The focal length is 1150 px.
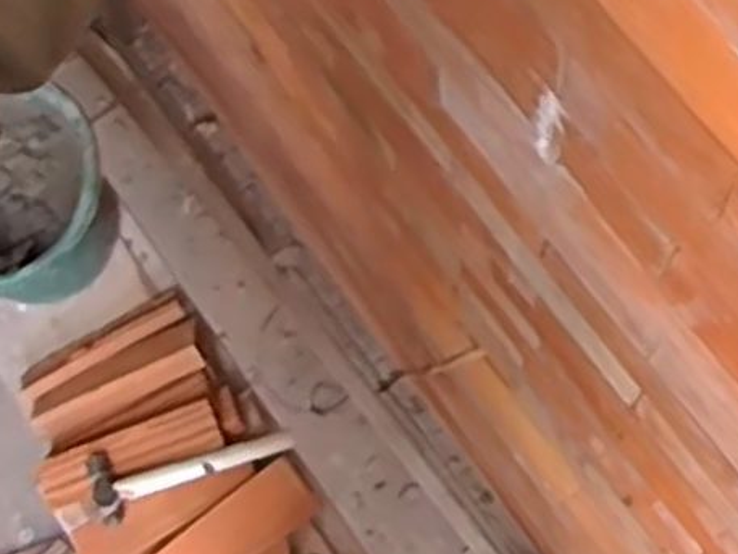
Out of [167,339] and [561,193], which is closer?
[561,193]

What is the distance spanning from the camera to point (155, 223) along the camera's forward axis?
274.9 centimetres

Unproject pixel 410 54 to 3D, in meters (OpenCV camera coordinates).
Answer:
(0.031, -0.160, 0.827)

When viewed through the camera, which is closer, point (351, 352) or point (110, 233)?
point (110, 233)

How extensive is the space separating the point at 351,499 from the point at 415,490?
0.151 metres

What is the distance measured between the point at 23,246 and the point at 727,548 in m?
1.041

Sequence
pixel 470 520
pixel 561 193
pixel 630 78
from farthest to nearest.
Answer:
1. pixel 470 520
2. pixel 561 193
3. pixel 630 78

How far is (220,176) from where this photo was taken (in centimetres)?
225.2

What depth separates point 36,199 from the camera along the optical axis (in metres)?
1.557

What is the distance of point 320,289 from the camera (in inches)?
101.10

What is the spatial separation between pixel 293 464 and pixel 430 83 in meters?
0.742

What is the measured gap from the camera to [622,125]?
55.9 centimetres

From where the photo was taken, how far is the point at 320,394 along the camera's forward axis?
101.94 inches

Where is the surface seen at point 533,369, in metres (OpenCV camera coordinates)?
(0.165, 0.092, 1.134)

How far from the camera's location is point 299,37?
3.808 feet

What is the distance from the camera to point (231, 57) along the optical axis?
5.865 ft

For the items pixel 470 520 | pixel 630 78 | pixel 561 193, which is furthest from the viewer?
pixel 470 520

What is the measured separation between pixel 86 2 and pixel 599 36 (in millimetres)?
250

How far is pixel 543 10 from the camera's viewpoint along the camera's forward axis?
1.785 feet

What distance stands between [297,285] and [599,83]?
2.058 m

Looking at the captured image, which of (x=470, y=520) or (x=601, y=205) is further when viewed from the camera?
(x=470, y=520)

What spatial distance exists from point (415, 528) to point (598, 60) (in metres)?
2.093

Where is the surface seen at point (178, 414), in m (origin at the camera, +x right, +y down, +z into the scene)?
(-0.242, 0.176, 1.480)
